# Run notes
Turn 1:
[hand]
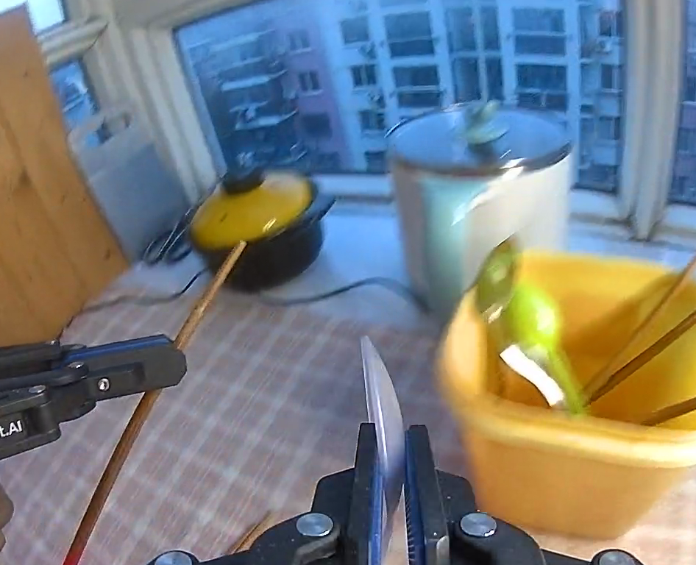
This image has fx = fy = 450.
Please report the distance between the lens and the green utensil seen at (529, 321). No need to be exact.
233 mm
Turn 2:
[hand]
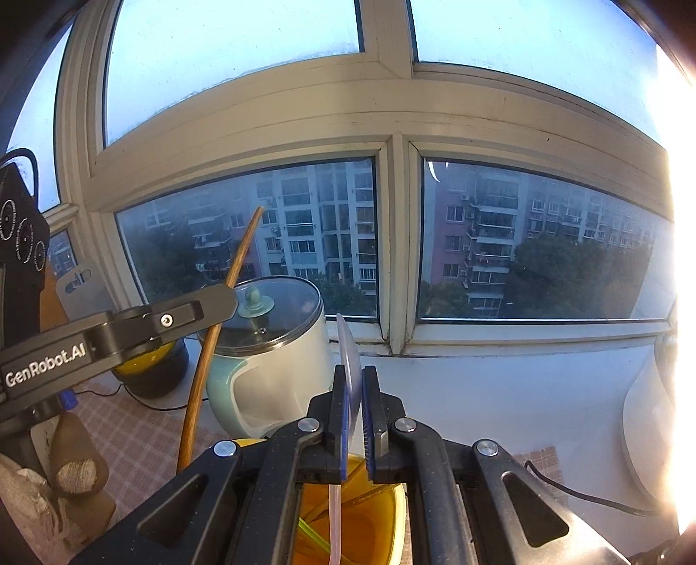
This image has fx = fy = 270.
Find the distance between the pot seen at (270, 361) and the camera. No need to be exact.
266 mm
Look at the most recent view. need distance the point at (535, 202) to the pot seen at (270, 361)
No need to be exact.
439 mm
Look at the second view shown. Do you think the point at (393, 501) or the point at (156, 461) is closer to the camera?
the point at (393, 501)
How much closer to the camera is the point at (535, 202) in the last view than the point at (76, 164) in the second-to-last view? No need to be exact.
220 mm
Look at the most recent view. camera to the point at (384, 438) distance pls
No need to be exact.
74 mm
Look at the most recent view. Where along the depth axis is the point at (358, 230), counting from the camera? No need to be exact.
412 mm
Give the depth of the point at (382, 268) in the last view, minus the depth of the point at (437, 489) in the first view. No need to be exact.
322 mm
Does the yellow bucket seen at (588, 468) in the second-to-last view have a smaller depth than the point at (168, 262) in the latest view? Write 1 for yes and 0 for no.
1
